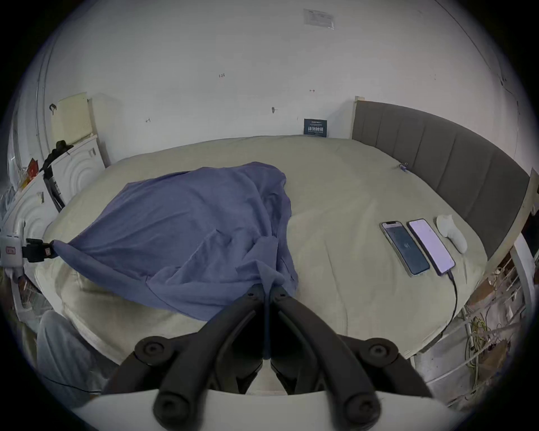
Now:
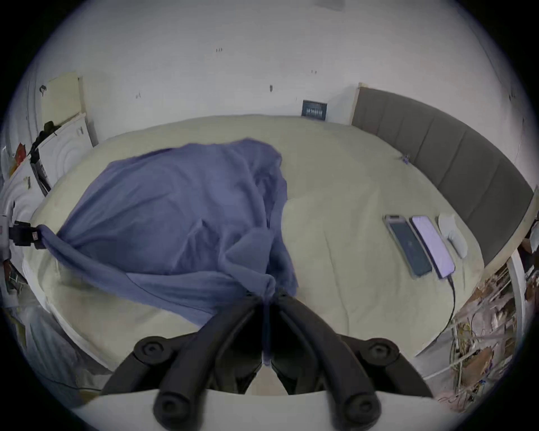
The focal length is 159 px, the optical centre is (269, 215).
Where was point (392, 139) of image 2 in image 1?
[391, 148]
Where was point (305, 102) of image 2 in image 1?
[306, 120]
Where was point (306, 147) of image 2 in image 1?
[308, 166]
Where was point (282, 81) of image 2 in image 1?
[283, 102]
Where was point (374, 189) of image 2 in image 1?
[372, 199]
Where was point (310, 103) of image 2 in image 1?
[311, 121]
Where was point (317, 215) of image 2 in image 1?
[318, 227]
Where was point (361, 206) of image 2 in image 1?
[359, 216]
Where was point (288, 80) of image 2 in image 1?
[289, 101]
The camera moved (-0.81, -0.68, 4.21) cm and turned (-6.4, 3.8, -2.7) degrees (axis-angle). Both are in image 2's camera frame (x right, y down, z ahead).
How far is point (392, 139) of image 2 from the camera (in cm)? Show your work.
Match in image 1: (391, 148)
Lens distortion: too large to triangulate
Depth by eye ~ 54.4 cm
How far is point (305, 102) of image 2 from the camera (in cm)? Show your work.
Match in image 1: (306, 120)
Lens distortion: too large to triangulate
Depth by eye ~ 87.9 cm
